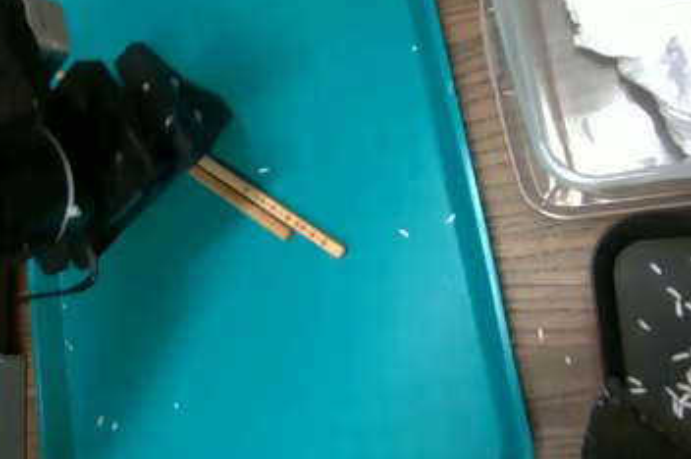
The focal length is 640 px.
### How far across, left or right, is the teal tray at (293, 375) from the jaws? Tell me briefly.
0.8cm to the right, approximately.

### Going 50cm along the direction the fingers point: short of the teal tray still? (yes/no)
No.

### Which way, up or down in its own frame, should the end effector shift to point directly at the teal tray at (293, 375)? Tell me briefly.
It's down.

